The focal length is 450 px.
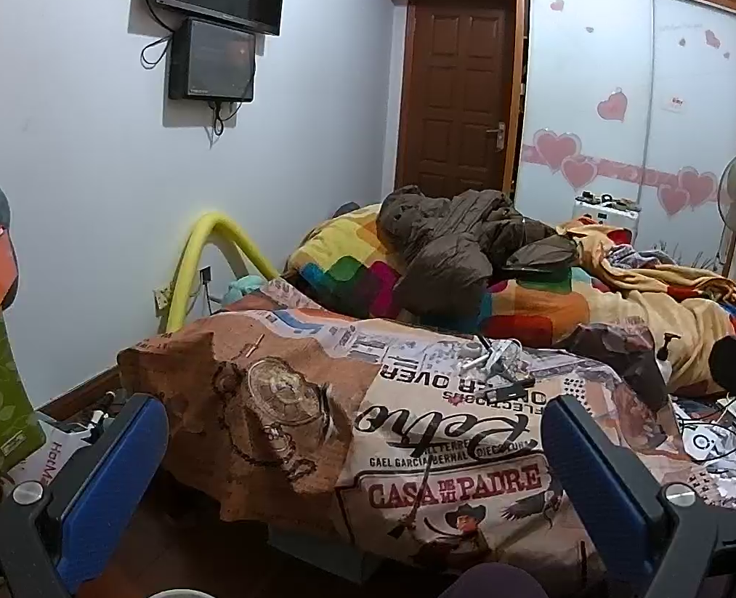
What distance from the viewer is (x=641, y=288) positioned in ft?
3.43

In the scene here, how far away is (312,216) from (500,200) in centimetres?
150.3

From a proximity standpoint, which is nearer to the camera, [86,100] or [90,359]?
[86,100]

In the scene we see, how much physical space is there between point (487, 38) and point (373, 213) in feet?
7.56

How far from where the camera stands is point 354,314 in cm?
116.4

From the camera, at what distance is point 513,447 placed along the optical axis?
60.5cm

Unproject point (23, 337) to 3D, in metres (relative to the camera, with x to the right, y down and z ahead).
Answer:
(-0.970, 0.126, 0.983)

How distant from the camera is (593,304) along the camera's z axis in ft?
3.15

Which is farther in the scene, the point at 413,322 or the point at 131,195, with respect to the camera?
the point at 131,195

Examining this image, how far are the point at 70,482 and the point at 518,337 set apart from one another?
3.227ft

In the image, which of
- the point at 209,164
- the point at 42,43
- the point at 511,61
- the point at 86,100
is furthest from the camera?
the point at 511,61

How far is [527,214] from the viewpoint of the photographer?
2.50 meters

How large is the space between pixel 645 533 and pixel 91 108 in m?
1.42

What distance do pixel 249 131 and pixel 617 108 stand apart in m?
2.02

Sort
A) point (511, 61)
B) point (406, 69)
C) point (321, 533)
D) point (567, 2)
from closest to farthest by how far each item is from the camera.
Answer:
point (321, 533) < point (567, 2) < point (511, 61) < point (406, 69)

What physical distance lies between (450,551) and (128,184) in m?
1.33

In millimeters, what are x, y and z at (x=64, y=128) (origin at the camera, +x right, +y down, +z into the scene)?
(-844, -463, 961)

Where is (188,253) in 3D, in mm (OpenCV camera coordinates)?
(-652, -159, 1526)

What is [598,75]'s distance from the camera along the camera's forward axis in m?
2.08

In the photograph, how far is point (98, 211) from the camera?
3.807 feet

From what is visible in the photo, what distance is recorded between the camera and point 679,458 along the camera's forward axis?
2.086 feet

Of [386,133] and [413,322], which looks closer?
[413,322]

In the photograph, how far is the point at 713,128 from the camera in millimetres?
1905
